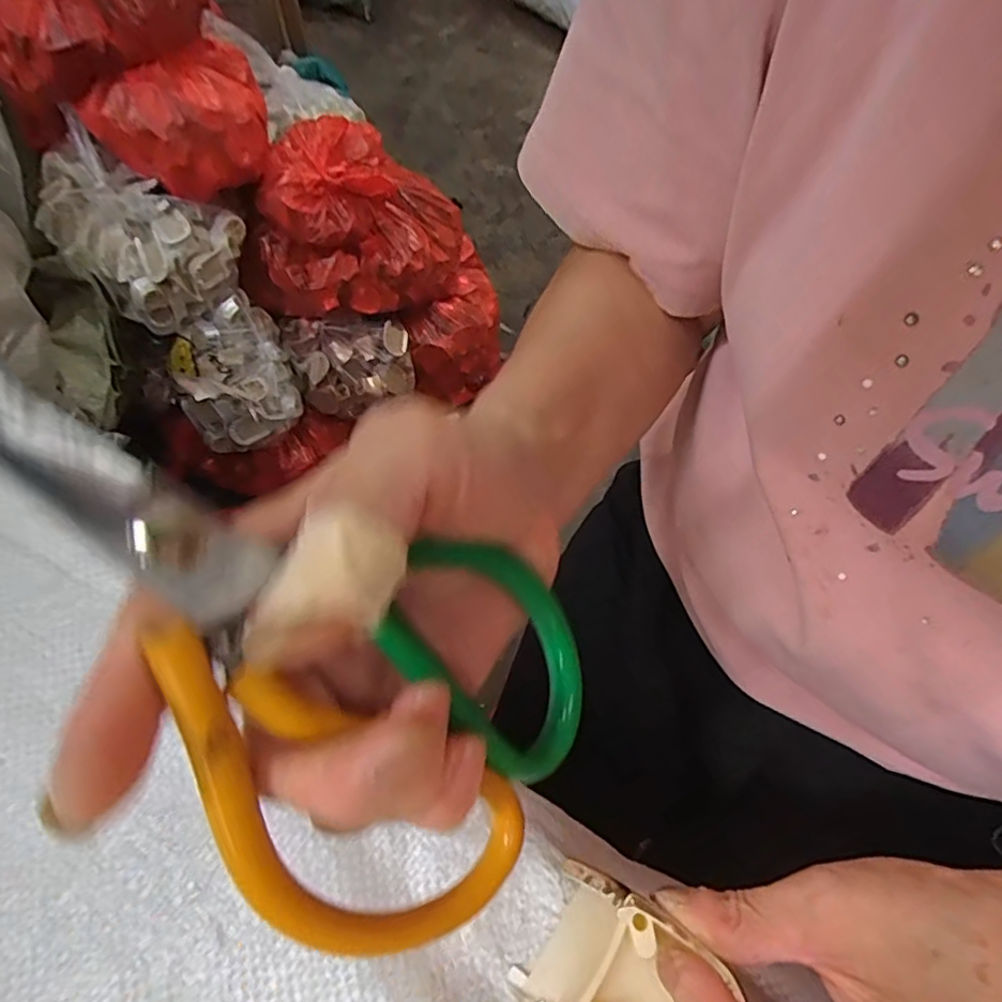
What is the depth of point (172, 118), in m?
0.718
